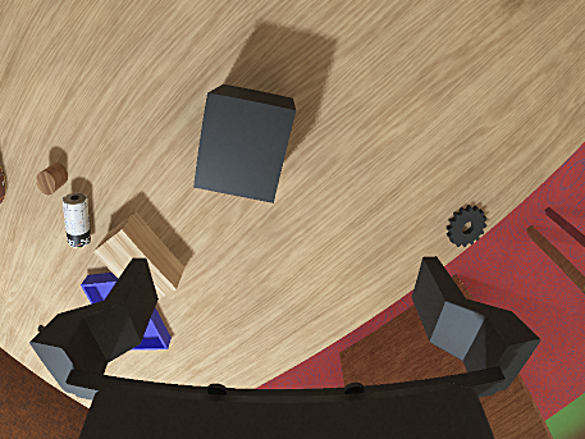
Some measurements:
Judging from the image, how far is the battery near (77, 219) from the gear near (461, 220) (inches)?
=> Approx. 14.8 in.
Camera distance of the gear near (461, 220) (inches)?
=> Approx. 12.3 in.
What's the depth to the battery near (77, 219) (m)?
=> Approx. 0.280 m.
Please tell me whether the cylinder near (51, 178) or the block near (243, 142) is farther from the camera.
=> The cylinder.
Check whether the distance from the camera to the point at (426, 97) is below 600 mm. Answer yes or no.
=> Yes.
